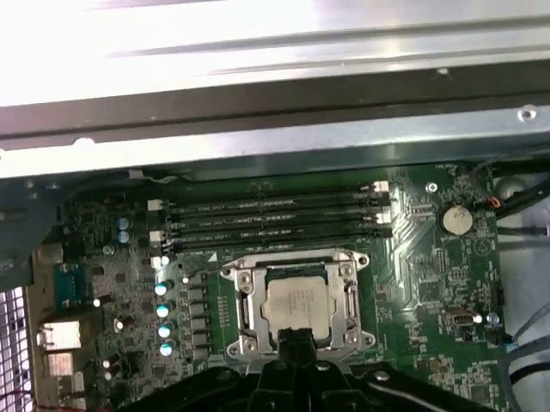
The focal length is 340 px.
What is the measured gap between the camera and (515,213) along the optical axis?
248mm

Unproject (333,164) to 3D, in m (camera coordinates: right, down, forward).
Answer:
(0.037, -0.028, 0.210)

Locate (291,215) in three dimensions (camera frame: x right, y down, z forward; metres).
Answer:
(0.013, 0.004, 0.235)

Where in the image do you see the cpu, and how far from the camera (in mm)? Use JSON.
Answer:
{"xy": [297, 306], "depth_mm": 228}

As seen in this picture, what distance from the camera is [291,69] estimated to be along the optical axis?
0.26 m

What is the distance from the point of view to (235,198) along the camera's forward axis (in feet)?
0.77

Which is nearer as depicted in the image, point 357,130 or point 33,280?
point 357,130

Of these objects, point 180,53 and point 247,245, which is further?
point 180,53

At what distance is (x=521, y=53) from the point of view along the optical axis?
0.835 feet

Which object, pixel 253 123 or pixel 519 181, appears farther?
pixel 519 181

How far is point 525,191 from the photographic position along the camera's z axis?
245 mm

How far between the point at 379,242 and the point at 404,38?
156 millimetres

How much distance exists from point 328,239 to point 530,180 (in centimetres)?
15.9

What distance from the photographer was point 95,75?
26.0 cm

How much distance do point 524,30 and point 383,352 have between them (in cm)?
26.0

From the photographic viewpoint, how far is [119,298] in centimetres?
23.7

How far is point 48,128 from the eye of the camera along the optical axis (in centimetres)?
8.7

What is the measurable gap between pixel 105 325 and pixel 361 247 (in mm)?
187
